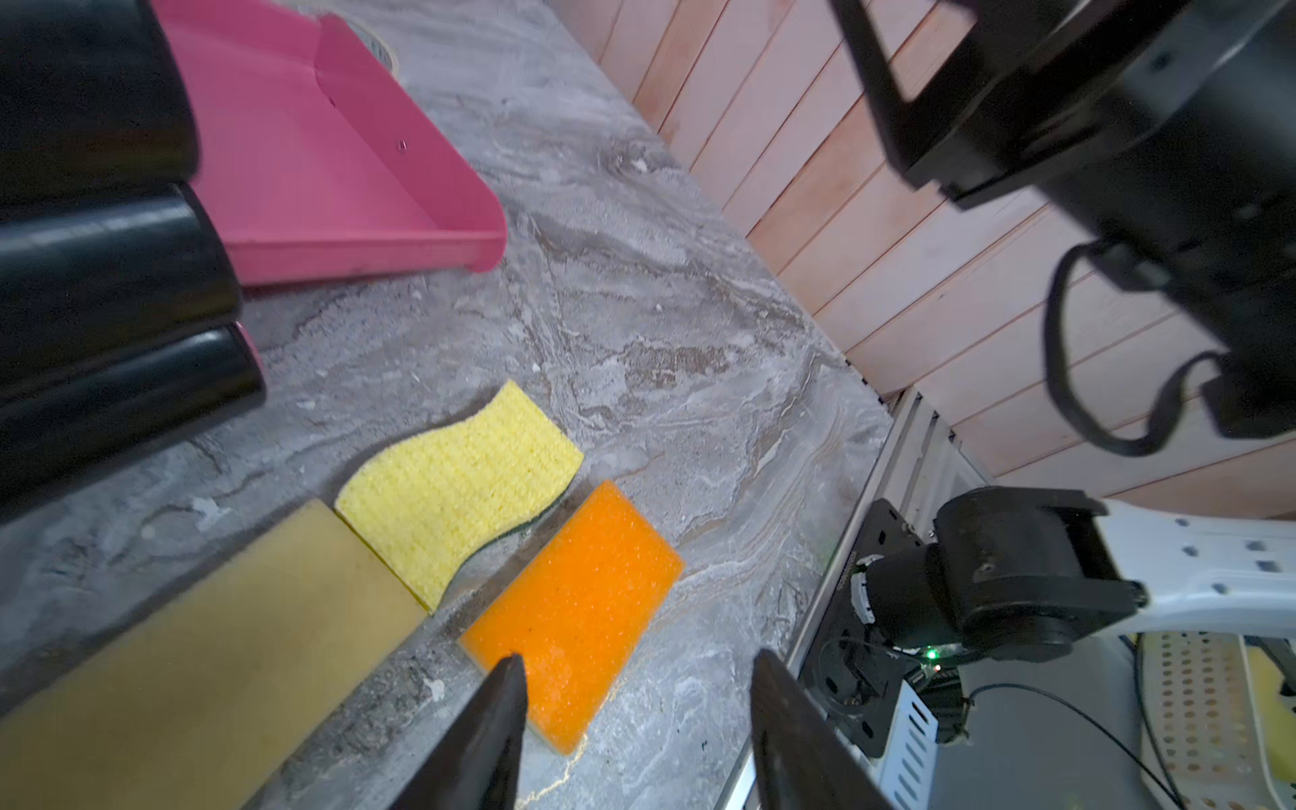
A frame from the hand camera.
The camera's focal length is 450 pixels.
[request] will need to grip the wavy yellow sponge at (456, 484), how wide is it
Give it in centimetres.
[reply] A gripper closing on the wavy yellow sponge at (456, 484) needs an opening of about 6.4 centimetres.
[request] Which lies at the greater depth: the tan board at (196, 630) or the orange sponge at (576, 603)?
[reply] Of the pair the tan board at (196, 630) and the orange sponge at (576, 603), the one farther out is the orange sponge.
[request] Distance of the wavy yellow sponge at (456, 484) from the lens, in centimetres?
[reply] In camera coordinates, the wavy yellow sponge at (456, 484) has a depth of 22.7 centimetres.
